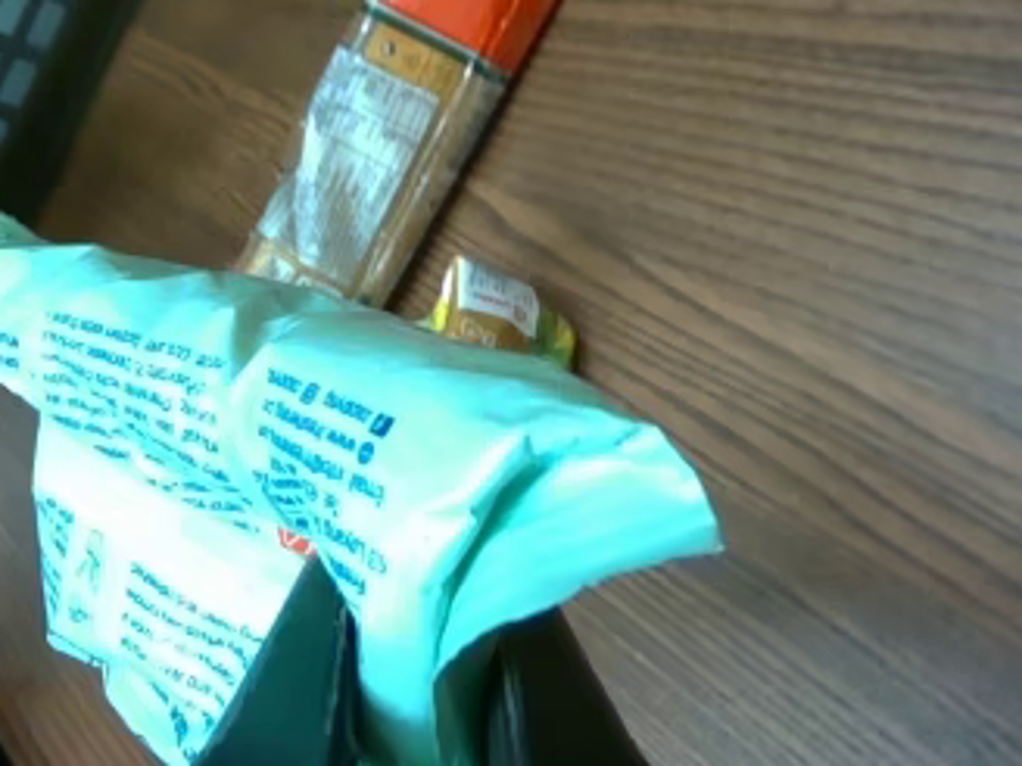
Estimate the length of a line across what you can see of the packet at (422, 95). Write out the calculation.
True span ~ 6.5 cm
Edge pixels: (333, 55), (487, 124)
Span in the image = sqrt((487 - 333)**2 + (124 - 55)**2) = 169 px
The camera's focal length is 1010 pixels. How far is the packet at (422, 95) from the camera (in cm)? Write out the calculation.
Depth = focal length * true span / span in the image = 1010 * 6.5 / 169 = 38.8 cm
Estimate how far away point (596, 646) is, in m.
0.331
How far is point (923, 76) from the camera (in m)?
0.307
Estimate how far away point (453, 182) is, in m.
0.405
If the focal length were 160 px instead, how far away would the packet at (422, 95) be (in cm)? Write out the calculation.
Depth = focal length * true span / span in the image = 160 * 6.5 / 169 = 6.2 cm
